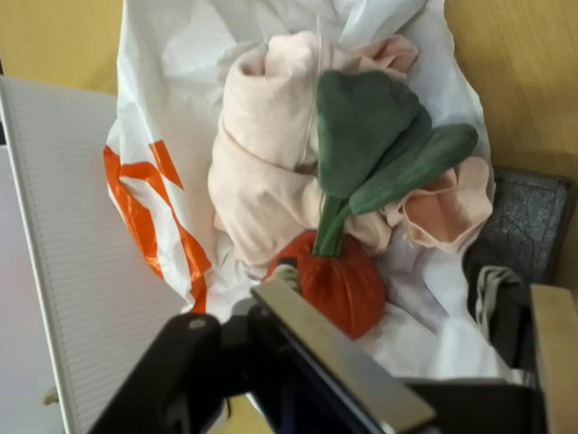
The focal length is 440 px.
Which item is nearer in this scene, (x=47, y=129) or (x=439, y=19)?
(x=439, y=19)

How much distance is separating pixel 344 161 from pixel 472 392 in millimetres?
170

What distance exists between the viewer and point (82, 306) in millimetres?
327

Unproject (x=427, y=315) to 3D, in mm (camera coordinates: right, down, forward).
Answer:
(94, 66, 294)

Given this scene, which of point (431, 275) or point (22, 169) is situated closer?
point (431, 275)

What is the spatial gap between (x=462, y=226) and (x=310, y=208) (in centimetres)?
8.9

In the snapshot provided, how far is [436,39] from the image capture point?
288mm

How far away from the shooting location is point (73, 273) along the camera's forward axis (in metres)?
0.333

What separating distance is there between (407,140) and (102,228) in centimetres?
25.2

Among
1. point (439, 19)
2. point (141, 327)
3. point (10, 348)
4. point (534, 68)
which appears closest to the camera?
point (534, 68)

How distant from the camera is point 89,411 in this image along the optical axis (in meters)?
0.301

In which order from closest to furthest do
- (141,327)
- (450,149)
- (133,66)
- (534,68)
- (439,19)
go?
(450,149) < (534,68) < (439,19) < (133,66) < (141,327)

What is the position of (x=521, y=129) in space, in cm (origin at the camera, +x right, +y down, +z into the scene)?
(14.4, -5.4, 26.9)

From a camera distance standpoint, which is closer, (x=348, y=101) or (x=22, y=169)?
(x=348, y=101)

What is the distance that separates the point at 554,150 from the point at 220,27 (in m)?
0.236

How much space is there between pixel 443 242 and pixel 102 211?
0.274 metres

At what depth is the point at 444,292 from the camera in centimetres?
28.3

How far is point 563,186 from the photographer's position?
0.773 feet

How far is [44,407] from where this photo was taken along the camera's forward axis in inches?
18.70

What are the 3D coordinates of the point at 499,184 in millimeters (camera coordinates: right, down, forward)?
(124, -19, 256)

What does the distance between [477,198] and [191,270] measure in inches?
7.82

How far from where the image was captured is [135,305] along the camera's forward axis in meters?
0.357

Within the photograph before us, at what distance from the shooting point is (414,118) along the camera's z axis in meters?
0.261
